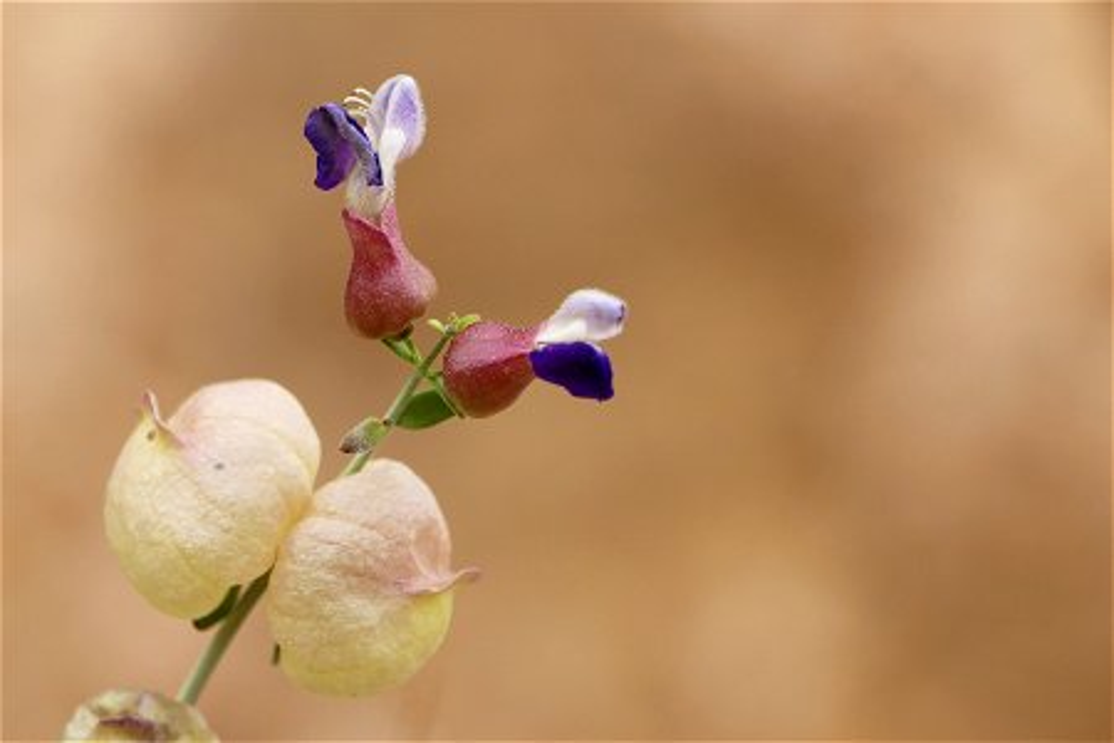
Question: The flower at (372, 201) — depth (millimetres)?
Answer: 160 mm

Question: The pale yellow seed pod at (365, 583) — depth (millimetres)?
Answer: 161 mm

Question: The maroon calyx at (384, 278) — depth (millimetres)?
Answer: 156 mm

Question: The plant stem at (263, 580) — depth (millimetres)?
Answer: 165 mm

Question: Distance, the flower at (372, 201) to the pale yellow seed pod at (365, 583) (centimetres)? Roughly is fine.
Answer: 3 cm

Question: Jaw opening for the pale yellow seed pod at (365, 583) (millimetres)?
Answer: 12 mm

